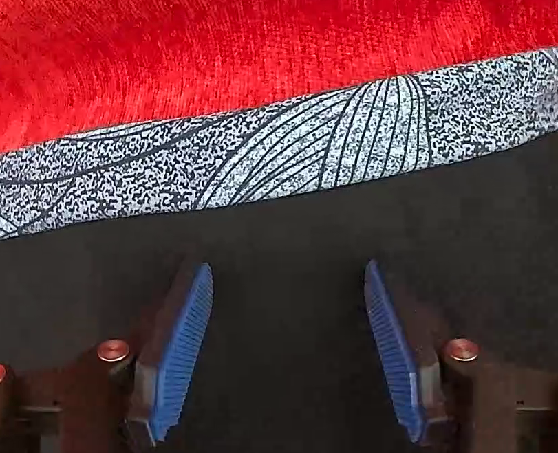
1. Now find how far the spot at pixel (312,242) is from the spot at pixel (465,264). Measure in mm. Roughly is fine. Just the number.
53
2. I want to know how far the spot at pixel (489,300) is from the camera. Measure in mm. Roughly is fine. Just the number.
133
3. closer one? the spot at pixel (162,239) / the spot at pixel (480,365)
spot at pixel (480,365)
